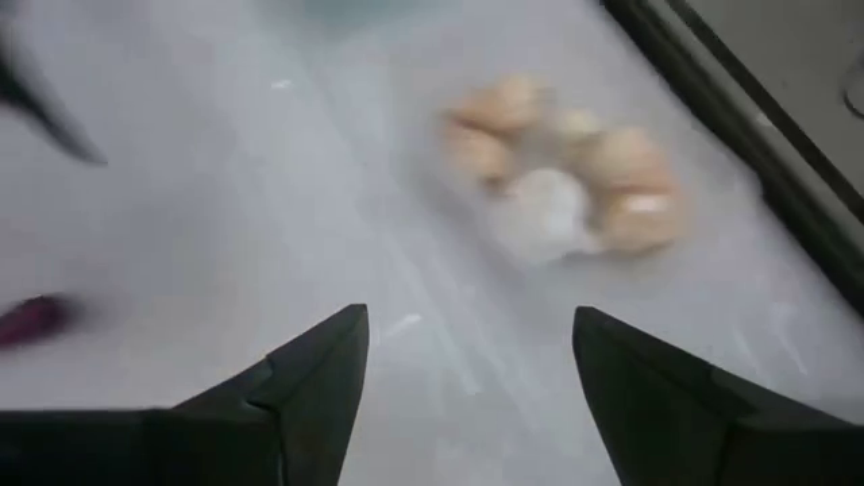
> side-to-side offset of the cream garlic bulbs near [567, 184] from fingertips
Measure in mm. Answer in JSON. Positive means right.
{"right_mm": 60}
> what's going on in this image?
A blurry view past two dark gripper fingers shows a cluster of tan and white rounded items on a pale surface, with a dark purple object at the left edge.
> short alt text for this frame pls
Blurry gripper view of pale, rounded items
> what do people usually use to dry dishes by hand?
A dish towel
